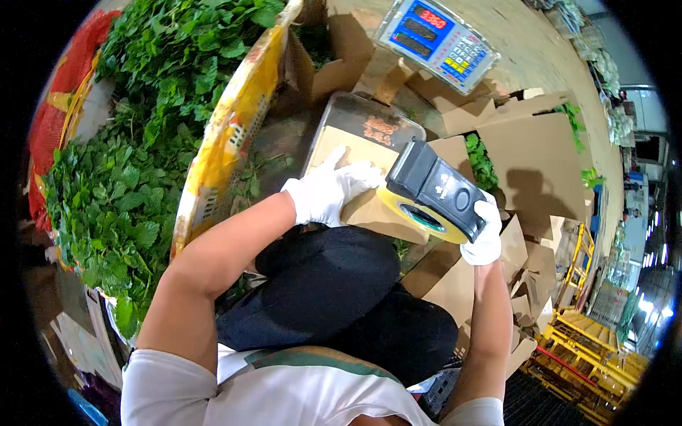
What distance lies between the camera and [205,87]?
23.9 cm

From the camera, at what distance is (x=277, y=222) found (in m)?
0.276

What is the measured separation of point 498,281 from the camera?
25.9 centimetres

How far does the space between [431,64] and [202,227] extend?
551 millimetres

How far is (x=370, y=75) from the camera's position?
1.949 feet

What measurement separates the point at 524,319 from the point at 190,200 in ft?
3.821

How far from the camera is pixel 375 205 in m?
0.380

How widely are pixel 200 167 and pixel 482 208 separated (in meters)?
0.361

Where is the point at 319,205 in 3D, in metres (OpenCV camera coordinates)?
(-0.041, -0.018, 0.310)

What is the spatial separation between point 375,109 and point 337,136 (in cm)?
25.5

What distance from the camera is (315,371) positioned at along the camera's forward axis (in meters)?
0.177

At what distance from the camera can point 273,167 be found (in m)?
0.573

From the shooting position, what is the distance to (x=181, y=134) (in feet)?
1.018

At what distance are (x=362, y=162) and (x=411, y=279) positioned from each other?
474 millimetres

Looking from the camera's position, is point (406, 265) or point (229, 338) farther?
point (406, 265)

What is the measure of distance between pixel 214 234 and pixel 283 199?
0.109 m

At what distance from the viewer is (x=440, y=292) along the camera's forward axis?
0.604 meters

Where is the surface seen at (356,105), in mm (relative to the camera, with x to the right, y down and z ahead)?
(23, -299, 522)

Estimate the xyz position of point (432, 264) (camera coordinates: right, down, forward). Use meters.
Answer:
(0.274, 0.151, 0.664)
